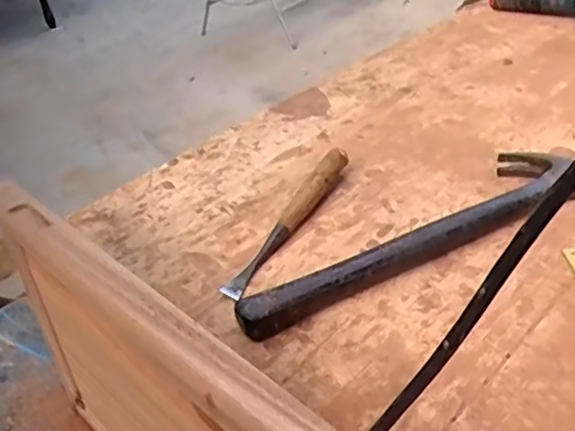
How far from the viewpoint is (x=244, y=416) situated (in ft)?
1.14

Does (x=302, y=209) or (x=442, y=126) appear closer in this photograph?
(x=302, y=209)

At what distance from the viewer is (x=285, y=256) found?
0.62m

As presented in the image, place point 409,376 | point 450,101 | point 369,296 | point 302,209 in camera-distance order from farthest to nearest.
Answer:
point 450,101 → point 302,209 → point 369,296 → point 409,376

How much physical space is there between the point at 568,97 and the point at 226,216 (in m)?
0.51

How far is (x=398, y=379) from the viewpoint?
1.563ft

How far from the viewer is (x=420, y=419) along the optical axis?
1.478 feet

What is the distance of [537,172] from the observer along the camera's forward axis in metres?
0.67

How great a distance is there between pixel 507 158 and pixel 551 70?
0.946 ft

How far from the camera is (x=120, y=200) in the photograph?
744 mm

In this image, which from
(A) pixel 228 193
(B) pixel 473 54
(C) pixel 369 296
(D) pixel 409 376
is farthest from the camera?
(B) pixel 473 54

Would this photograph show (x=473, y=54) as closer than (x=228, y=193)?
No

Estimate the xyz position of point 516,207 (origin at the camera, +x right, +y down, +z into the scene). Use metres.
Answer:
(0.237, -0.008, 0.612)

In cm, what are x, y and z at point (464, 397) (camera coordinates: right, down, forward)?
(13.8, 14.2, 46.1)

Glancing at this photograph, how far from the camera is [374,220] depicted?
2.128ft

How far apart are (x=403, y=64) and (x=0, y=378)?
31.20 inches

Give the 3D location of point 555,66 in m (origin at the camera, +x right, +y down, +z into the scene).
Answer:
(0.402, -0.223, 0.892)

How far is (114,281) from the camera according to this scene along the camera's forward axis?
458 mm

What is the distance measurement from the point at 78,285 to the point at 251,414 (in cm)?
21.0

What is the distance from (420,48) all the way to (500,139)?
1.212 ft

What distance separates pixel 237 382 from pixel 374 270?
0.23 meters

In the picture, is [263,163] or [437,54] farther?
[437,54]

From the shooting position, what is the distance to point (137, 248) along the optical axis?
0.66 meters
